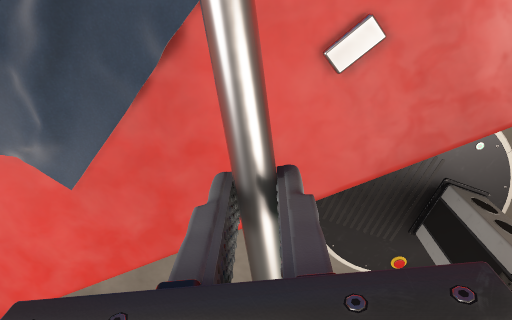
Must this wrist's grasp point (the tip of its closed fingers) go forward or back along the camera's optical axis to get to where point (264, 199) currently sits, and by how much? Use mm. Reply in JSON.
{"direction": "back", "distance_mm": 19}

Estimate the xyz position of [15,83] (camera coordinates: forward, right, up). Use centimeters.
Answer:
(29.7, -21.4, 6.8)

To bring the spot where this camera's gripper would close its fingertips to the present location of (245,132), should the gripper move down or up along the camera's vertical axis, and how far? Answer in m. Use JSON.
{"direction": "up", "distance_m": 0.024}

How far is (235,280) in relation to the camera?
1.45 m

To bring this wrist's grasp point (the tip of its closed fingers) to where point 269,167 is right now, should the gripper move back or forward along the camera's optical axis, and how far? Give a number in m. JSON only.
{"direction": "back", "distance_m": 0.023}

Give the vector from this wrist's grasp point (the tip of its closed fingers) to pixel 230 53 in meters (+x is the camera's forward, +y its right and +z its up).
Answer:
(-0.045, -0.010, 0.051)

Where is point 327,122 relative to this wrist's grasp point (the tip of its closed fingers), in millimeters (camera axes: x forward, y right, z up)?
(153, 67, 49)

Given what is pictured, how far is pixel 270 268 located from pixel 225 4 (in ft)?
0.38

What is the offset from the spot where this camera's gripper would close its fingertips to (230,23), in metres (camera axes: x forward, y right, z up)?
(-0.049, -0.010, 0.060)

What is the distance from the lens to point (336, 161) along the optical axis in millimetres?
335

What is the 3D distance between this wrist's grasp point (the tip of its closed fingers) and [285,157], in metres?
0.17

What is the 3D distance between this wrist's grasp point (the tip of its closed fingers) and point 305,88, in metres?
0.17

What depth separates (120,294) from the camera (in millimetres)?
78

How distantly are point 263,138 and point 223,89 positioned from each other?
25 millimetres

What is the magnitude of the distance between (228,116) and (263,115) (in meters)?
0.01

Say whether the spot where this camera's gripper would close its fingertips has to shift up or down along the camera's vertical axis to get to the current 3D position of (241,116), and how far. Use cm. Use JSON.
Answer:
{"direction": "up", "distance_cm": 3.0}

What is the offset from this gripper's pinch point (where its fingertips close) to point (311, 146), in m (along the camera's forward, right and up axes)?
(0.164, 0.054, 0.026)

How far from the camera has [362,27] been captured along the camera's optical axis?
0.27 m

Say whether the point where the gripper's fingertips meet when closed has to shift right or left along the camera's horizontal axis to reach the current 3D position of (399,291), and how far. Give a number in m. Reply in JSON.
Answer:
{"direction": "right", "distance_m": 0.028}

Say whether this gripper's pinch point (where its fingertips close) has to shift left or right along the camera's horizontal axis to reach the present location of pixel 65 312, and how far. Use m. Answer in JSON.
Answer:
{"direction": "left", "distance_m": 0.045}
